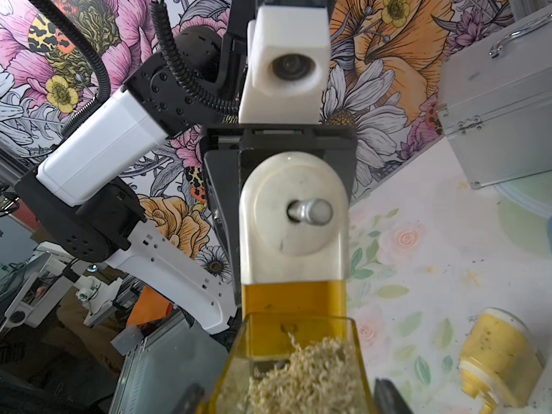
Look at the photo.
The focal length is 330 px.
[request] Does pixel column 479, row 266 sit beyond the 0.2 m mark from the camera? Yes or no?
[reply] Yes.
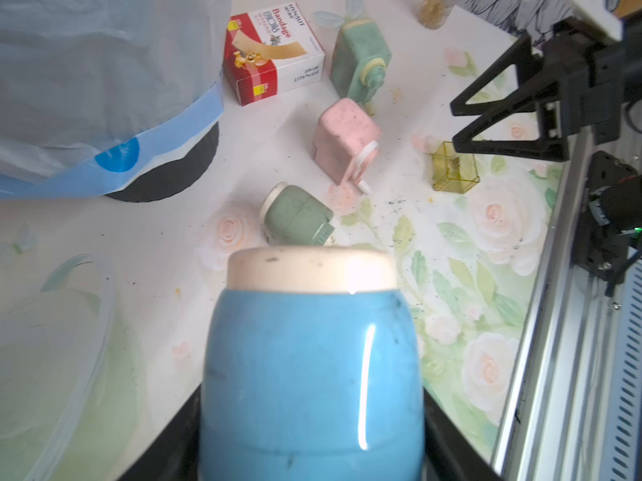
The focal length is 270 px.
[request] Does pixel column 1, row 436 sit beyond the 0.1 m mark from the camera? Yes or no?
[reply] Yes.
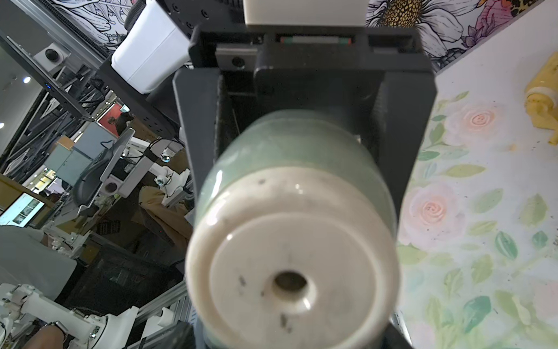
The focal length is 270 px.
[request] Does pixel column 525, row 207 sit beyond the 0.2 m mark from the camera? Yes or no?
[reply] Yes.
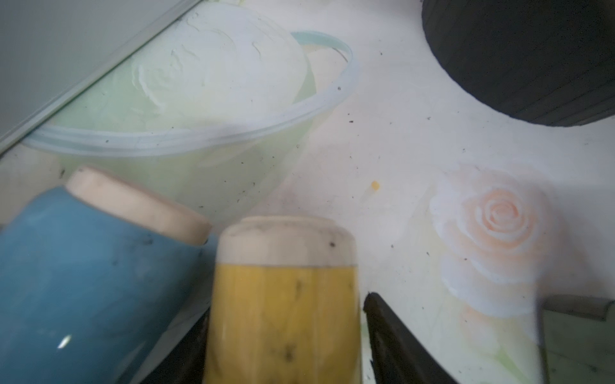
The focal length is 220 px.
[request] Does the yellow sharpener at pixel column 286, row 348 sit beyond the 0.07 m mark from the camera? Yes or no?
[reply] No.
